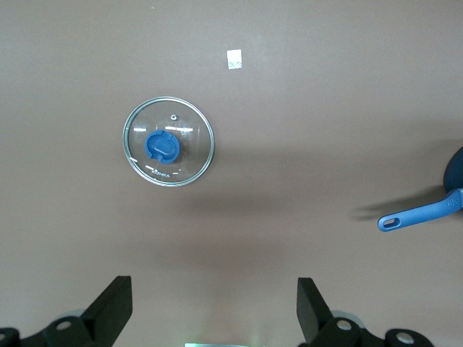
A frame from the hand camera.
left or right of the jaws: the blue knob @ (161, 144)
The answer is left.

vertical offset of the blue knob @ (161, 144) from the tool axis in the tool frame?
The gripper should go 90 millimetres up.

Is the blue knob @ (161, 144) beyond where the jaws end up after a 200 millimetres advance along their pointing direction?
Yep

